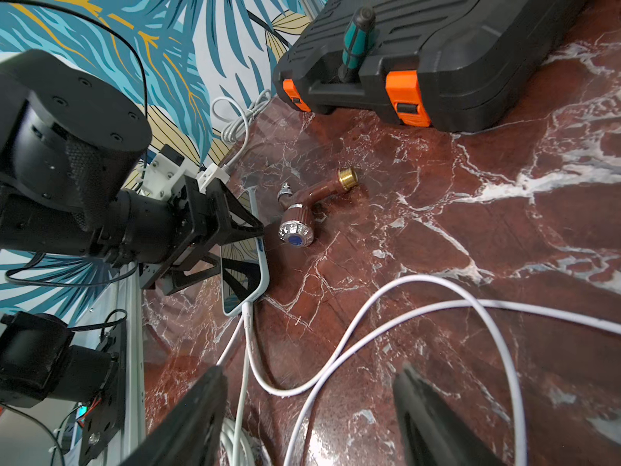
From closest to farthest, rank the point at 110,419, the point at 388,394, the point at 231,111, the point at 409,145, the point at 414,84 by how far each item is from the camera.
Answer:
the point at 388,394
the point at 414,84
the point at 409,145
the point at 110,419
the point at 231,111

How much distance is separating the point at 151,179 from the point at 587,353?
37.0 cm

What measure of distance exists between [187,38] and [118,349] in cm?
57.4

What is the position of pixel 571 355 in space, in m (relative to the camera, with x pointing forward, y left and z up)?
(0.138, -0.137, -0.059)

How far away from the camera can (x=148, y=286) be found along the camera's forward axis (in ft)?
0.86

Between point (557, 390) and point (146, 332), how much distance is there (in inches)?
19.03

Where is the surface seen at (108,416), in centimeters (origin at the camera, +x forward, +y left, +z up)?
(34.0, 26.2, -22.2)

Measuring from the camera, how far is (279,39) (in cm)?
64.2

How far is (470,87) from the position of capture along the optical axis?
197 mm

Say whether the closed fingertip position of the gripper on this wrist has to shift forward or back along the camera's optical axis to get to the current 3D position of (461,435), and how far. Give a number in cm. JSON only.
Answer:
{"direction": "back", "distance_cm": 3.2}

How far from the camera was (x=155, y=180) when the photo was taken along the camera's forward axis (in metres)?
0.29

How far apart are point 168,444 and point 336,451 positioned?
160mm

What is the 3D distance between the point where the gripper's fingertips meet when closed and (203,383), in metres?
0.04

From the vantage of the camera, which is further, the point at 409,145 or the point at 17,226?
the point at 409,145

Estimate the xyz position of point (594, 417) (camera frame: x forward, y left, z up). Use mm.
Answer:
(125, -133, -81)

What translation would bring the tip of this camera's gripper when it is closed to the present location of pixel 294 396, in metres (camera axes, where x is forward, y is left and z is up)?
(0.121, 0.013, -0.076)

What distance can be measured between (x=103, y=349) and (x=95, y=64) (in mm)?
485

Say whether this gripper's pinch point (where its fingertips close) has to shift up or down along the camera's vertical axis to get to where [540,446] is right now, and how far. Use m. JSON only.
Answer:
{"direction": "down", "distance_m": 0.048}

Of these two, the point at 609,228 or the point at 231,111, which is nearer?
the point at 609,228

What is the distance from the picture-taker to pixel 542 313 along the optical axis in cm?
15.2

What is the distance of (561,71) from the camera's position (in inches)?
8.57

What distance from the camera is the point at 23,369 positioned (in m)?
0.30

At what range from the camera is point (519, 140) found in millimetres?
210

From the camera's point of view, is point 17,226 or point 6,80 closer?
point 6,80

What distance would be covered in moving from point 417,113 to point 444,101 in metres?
0.03

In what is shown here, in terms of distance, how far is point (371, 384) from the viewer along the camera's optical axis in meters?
0.19

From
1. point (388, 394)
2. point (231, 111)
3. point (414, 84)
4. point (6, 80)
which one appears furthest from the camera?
point (231, 111)
